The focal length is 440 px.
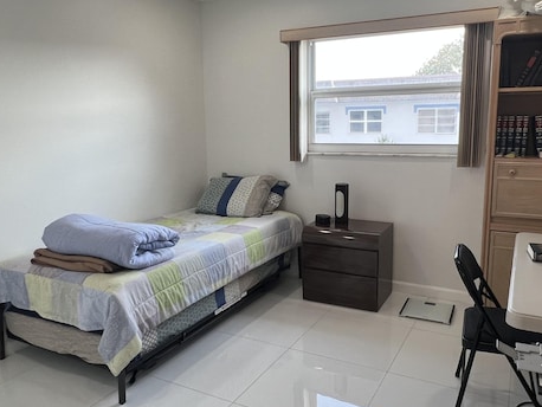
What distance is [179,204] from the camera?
161 inches

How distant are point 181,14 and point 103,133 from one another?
4.57 ft

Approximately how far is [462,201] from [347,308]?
3.92 feet

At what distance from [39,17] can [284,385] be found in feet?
8.81

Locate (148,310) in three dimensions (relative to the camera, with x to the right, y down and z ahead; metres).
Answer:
(-0.63, 0.55, 2.34)

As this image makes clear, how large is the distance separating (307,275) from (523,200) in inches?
64.5

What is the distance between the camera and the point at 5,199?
2.72m

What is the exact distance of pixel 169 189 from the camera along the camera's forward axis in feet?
13.0

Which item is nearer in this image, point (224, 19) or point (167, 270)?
point (167, 270)

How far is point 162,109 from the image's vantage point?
3.84m

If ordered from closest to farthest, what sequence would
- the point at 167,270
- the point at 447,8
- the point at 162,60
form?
the point at 167,270 < the point at 447,8 < the point at 162,60

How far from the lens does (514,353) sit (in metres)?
1.68

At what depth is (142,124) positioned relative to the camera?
3650 millimetres

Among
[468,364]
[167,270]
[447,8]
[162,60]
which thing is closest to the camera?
[468,364]

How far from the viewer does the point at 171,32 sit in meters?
3.85

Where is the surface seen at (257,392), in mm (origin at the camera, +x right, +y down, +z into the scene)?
(-69, 989, 2363)

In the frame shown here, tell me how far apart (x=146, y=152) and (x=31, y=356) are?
5.55 ft

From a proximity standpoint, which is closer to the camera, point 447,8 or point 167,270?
point 167,270

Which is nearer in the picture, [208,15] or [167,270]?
[167,270]

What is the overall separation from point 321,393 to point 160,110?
2.62m

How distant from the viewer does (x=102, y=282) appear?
227cm

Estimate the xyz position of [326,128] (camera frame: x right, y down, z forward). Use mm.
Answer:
(487, -664, 3862)

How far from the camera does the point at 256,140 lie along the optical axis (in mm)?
4082
